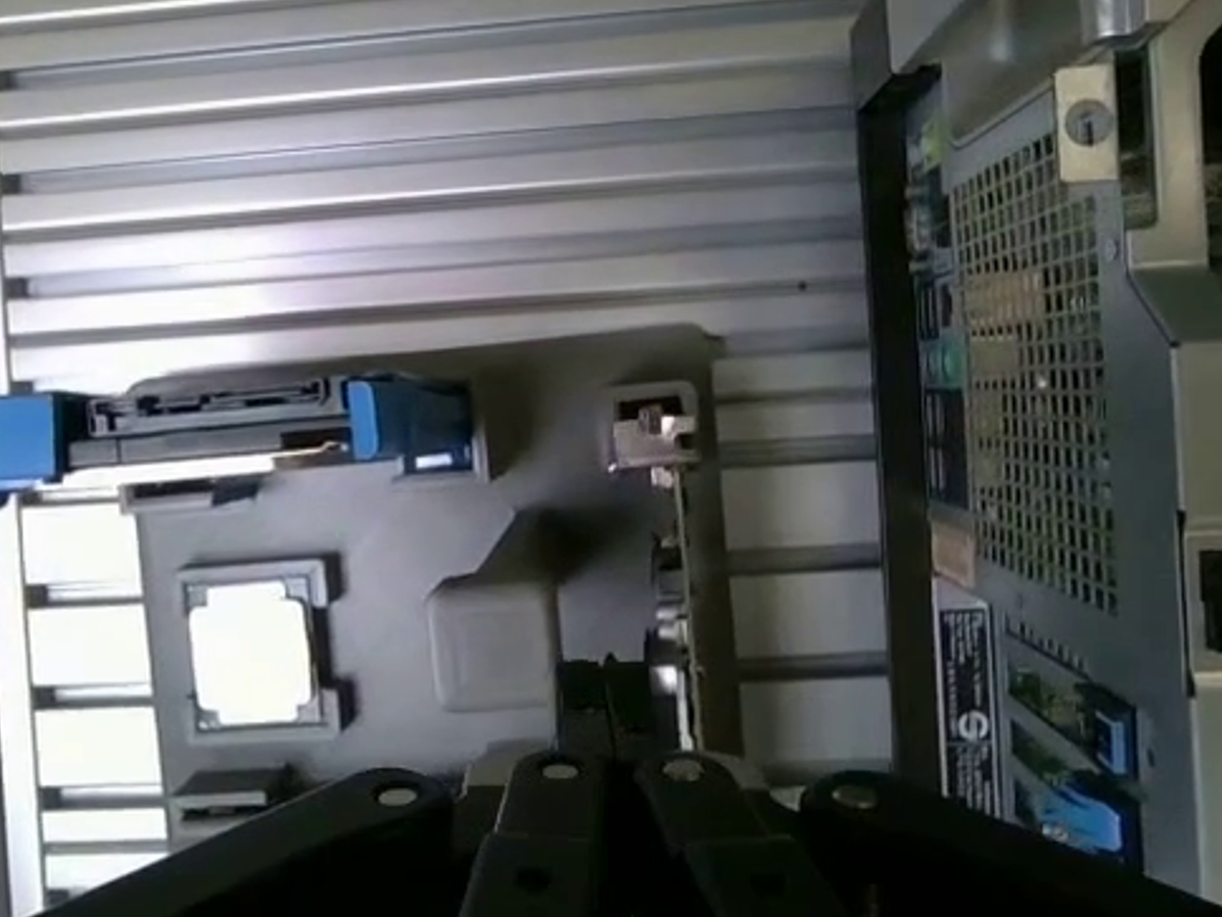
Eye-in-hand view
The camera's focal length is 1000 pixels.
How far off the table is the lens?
36.4 cm

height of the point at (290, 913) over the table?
27.7 cm

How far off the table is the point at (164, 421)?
15.5 cm

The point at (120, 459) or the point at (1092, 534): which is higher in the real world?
The point at (120, 459)

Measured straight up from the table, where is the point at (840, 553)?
0.0 cm

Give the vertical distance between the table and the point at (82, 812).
0.0 cm

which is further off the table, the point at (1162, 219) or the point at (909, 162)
The point at (1162, 219)

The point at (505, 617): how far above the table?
14.4 cm

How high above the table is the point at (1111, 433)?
14.1 cm

